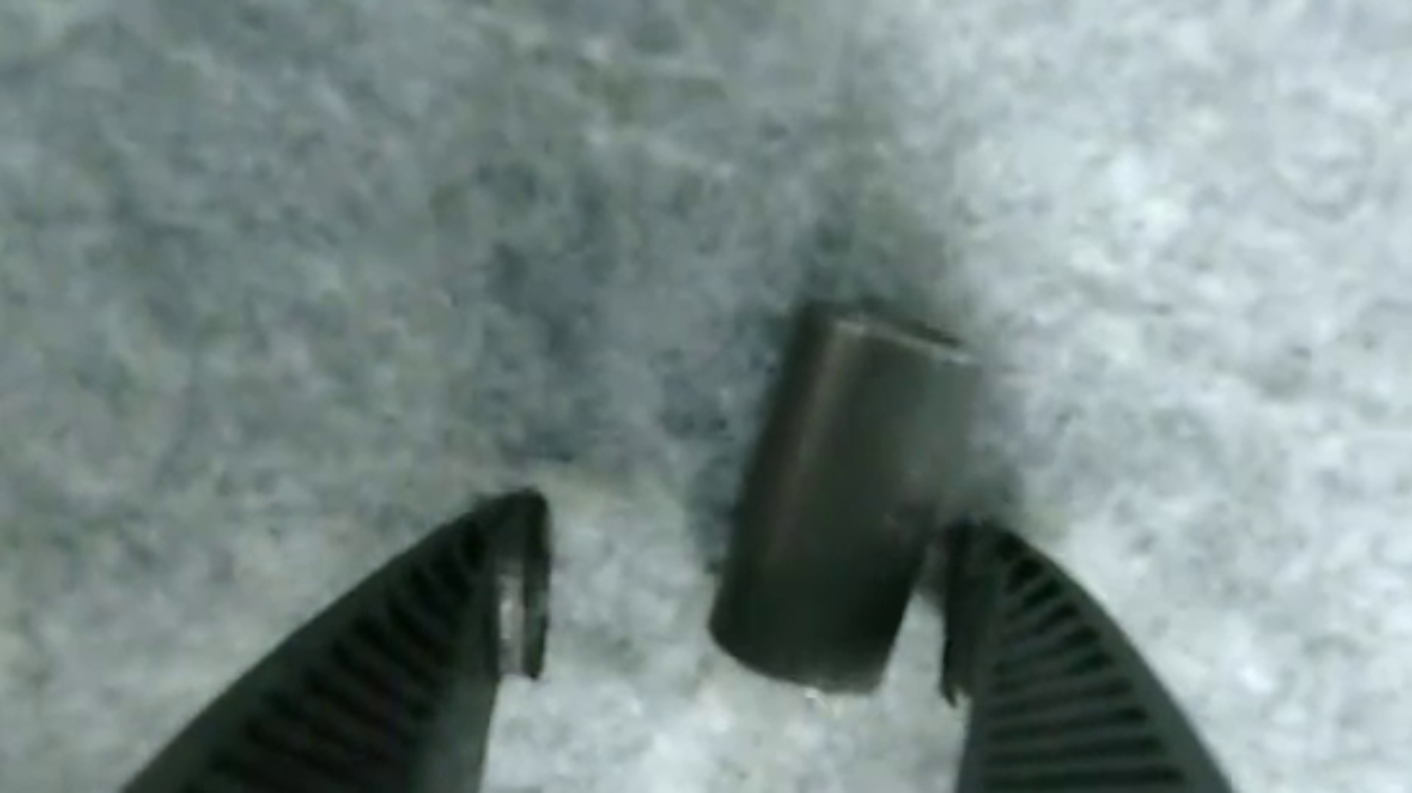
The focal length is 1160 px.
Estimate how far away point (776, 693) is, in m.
0.112
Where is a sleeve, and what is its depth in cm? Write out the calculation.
Pixel: (846, 503)
Edges: (785, 679), (901, 324)
Apparent span = sqrt((901 - 785)**2 + (679 - 324)**2) = 373 px
True span ~ 3.4 cm
Depth = focal length * true span / apparent span = 1160 * 3.4 / 373 = 10.6 cm
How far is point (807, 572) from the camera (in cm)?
10.3
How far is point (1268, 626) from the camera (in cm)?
11.0
